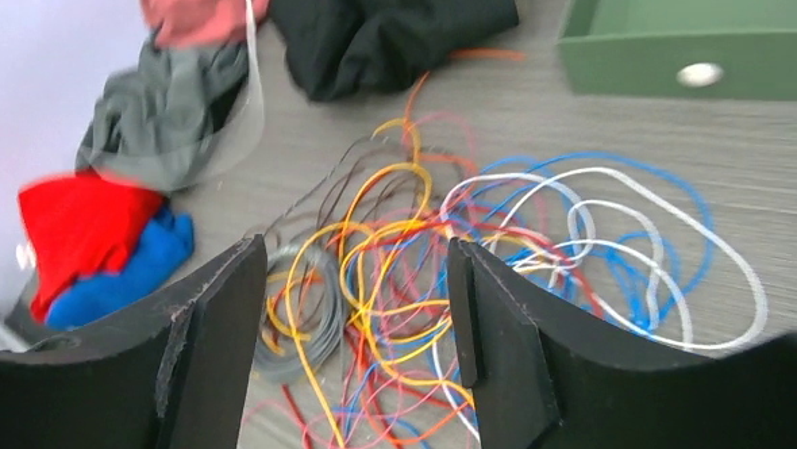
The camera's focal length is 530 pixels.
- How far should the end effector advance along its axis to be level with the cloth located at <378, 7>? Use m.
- About 0.376 meters.
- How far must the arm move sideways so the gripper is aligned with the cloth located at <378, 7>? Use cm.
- Right 1.3 centimeters.
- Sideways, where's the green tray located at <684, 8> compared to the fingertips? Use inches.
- Right 9.9 inches.
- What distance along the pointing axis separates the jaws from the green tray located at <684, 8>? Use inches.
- About 11.5 inches.
